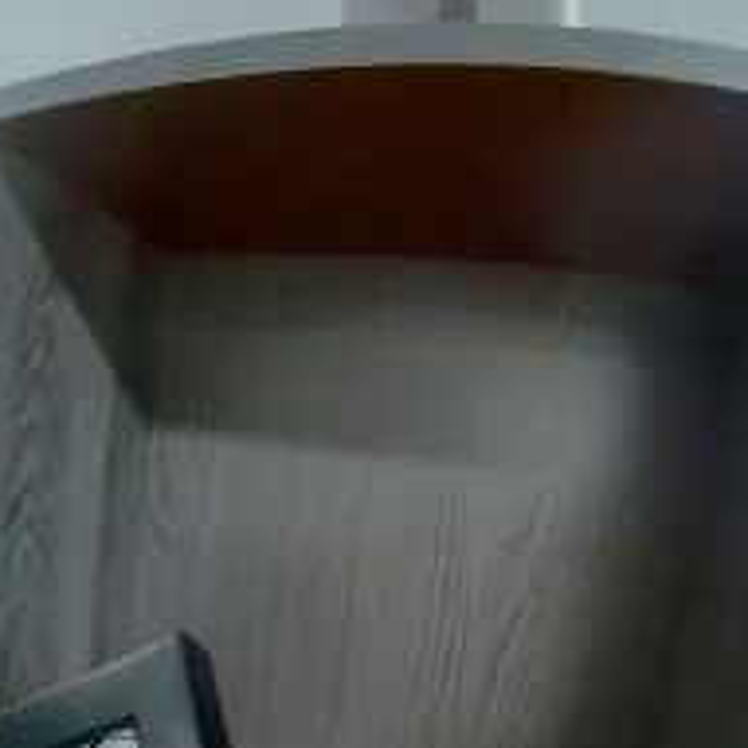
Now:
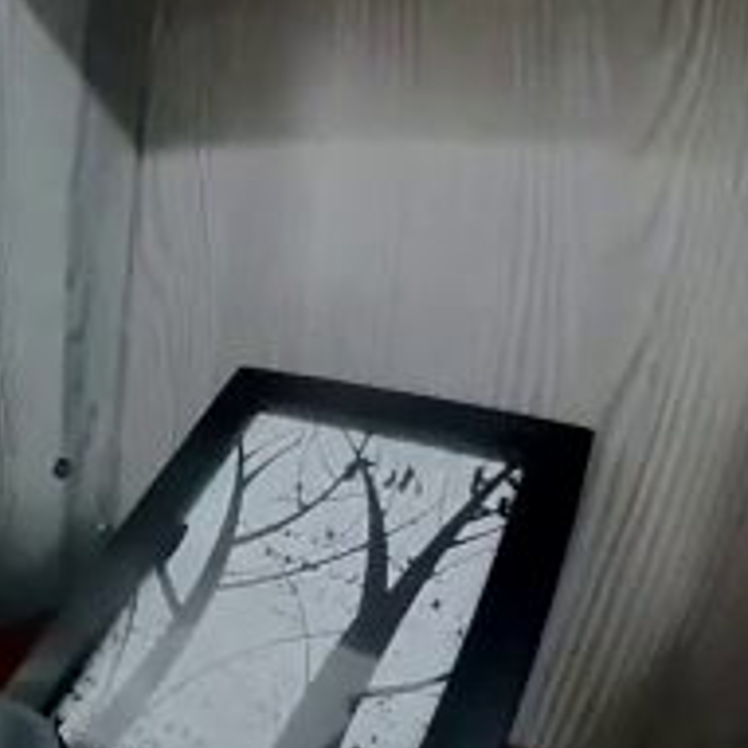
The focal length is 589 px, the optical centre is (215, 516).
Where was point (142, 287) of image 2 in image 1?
[147, 532]
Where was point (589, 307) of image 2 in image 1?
[487, 576]
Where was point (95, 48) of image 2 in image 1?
[123, 345]
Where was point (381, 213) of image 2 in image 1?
[345, 503]
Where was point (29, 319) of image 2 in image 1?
[72, 571]
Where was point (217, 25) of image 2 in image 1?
[217, 331]
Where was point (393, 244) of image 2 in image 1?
[353, 526]
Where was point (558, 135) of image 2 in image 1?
[470, 459]
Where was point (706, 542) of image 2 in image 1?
[567, 720]
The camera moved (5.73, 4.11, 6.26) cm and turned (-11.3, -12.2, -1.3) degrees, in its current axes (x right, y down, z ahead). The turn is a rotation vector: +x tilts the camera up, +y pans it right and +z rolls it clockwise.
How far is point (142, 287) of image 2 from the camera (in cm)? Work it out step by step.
Match in image 1: (147, 532)
Lens distortion: too large to triangulate
Estimated depth ≈ 22.3 cm
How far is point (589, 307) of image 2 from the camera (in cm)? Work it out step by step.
Match in image 1: (487, 576)
Lens distortion: too large to triangulate
Estimated depth ≈ 13.8 cm
